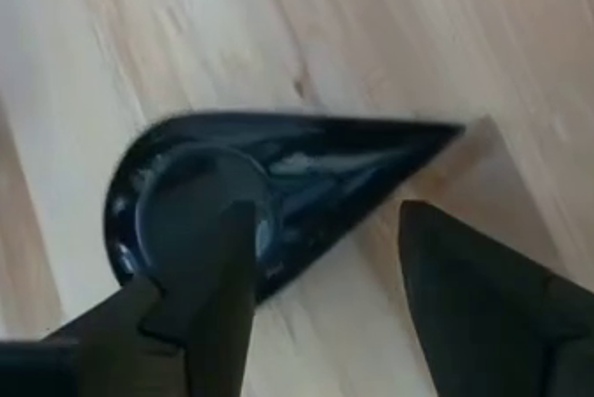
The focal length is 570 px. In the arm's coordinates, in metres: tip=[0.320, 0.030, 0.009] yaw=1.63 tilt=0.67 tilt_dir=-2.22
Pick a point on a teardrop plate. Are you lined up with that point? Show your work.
Teardrop plate: pixel (274, 200)
Where the gripper would land if lowered vertically: (354, 226)
Gap right in the image ≈ -0.017 m
Gap up in the image ≈ 0.005 m
Image right, in the arm's axes = (cos(yaw), sin(yaw)) = (cos(1.63), sin(1.63)) = (-0.059, 0.998)
Image up, in the arm's axes = (-sin(yaw), cos(yaw)) = (-0.998, -0.059)
Move = gap right × image right + gap up × image up = -0.017 × (-0.059, 0.998) + 0.005 × (-0.998, -0.059) = (-0.004, -0.017) m
New position = tip + move = (0.320, 0.030) + (-0.004, -0.017) = (0.316, 0.013) m
Distance to move = √((-0.004)² + (-0.017)²) = 0.017 m
Lined up (within 0.02 m)? 0.017 < 0.02, so yes
